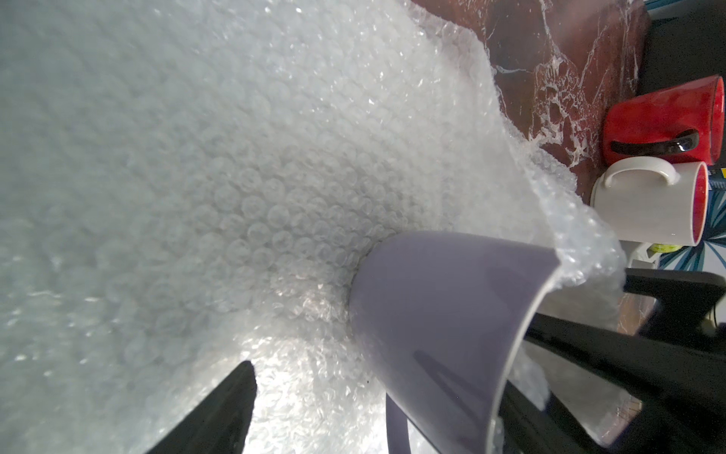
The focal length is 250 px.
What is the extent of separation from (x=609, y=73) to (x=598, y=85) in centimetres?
3.8

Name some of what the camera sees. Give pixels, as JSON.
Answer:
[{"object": "pale lavender ceramic mug", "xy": [439, 314]}]

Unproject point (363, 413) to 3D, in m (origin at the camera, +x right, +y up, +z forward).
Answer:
(0.001, -0.101, 0.145)

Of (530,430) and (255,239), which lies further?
(255,239)

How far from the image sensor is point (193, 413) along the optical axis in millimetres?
68

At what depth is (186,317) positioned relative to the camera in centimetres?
9.7

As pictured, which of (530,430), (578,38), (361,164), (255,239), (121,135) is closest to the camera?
(530,430)

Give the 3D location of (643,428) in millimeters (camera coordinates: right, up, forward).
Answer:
(87, -59, 78)

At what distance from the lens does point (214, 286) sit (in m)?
0.102

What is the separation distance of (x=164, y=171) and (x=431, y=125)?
141 millimetres

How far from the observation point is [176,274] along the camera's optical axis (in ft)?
0.310

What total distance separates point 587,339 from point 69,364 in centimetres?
17.3

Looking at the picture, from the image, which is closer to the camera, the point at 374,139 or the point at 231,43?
the point at 231,43

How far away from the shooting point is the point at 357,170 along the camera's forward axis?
5.24 inches

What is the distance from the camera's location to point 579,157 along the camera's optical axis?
301 millimetres

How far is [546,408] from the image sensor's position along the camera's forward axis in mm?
103

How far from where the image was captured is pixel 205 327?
0.331ft

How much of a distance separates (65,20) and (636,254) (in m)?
0.542
